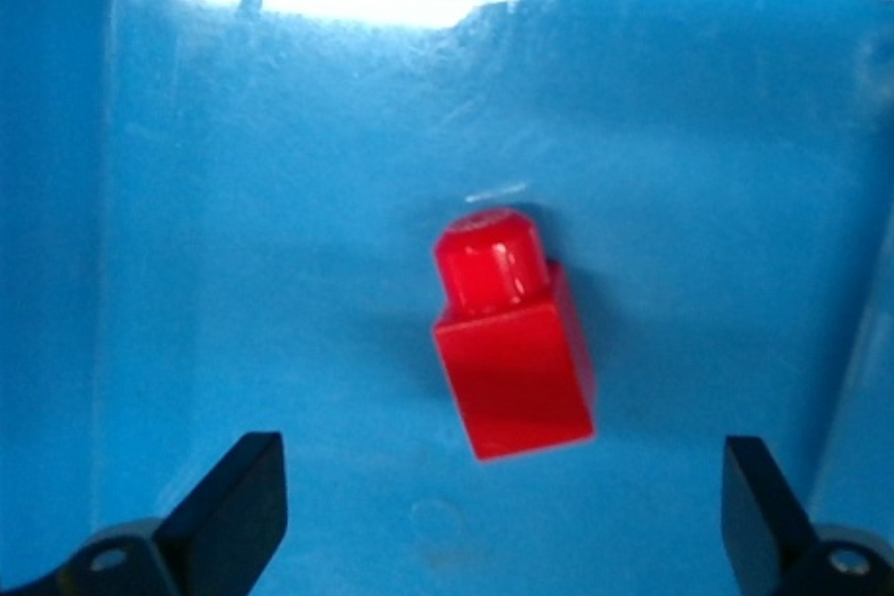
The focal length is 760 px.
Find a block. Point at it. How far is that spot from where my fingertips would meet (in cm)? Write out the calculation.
Where the fingertips would meet: at (503, 481), depth ≈ 16.4 cm
Block: at (508, 340), depth ≈ 18.3 cm
Forward = object depth − fingertip depth = 18.3 − 16.4 = 1.9 cm
Right of the fingertips ≈ 0.0 cm
Down from the fingertips ≈ -2.7 cm
Total distance = √(forward² + right² + down²) = √(1.9² + 0.0² + (-2.7)²) = 3.3 cm
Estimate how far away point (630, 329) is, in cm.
21.2
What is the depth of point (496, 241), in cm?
18.4
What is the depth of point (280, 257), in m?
0.21
